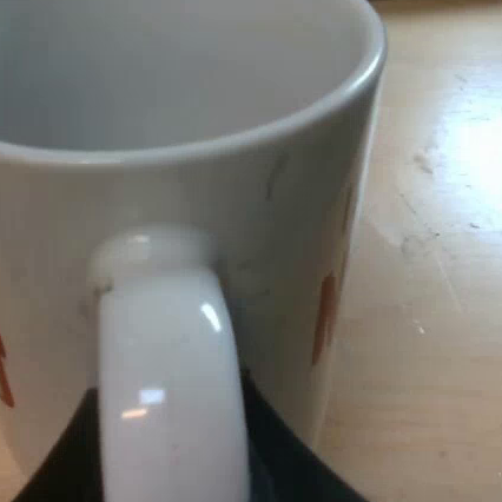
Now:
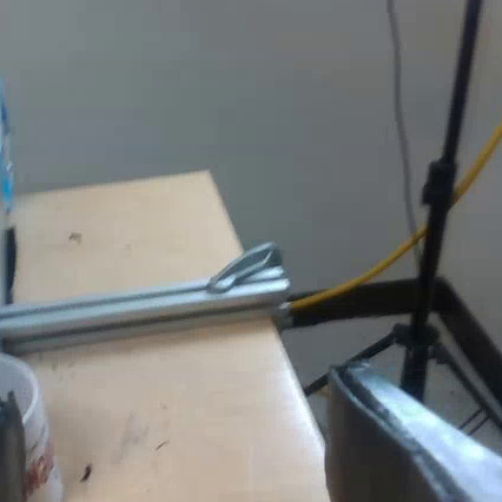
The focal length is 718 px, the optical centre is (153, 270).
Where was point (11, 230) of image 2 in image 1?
out of view
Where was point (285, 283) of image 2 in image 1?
out of view
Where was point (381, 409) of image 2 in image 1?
out of view
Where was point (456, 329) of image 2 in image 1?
out of view
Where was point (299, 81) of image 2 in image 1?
out of view
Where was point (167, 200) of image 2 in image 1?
out of view
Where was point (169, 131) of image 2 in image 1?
out of view
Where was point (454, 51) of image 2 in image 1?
out of view
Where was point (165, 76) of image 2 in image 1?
out of view
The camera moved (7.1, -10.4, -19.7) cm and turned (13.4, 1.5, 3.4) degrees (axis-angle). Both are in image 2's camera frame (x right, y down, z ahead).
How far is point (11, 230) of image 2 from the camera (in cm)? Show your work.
In image 1: out of view, so can't triangulate
Depth ≈ 73.6 cm
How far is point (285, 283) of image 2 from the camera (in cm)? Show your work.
In image 1: out of view, so can't triangulate
Depth ≈ 59.2 cm
